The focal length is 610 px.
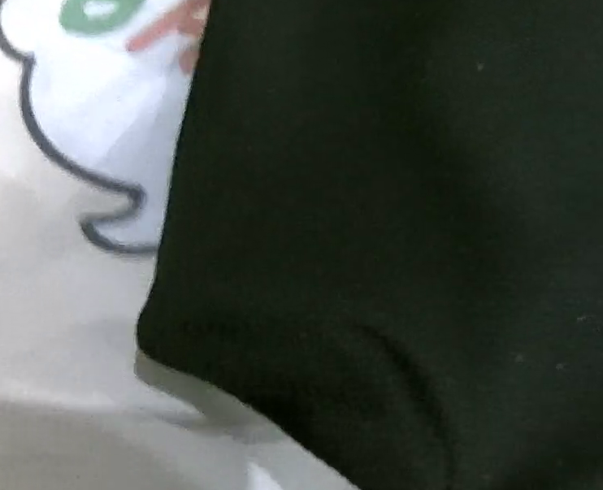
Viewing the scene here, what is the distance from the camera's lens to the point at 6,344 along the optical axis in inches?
6.95

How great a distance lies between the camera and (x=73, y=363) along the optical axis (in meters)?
0.181

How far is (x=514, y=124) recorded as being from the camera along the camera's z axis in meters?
0.193

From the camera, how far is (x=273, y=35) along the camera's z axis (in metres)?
0.195

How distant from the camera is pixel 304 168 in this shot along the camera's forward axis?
19.0 centimetres

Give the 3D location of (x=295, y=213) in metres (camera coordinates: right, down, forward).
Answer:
(-0.002, -0.010, 0.187)

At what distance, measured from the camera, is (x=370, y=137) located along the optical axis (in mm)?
193

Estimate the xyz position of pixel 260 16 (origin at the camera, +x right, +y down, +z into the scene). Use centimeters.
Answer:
(-1.7, -7.9, 19.6)

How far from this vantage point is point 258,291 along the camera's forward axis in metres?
0.182

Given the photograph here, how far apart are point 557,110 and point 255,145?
105 mm

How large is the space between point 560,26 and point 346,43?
0.080 meters

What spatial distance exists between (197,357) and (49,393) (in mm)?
51

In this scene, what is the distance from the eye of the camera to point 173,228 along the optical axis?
7.45 inches

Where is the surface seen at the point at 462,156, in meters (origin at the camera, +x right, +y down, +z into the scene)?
(0.052, -0.030, 0.191)

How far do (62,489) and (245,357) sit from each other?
0.078 m

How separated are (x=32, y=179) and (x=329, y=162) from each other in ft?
0.319

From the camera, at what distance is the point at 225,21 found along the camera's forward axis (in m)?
0.195

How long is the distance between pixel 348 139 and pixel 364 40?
36 millimetres
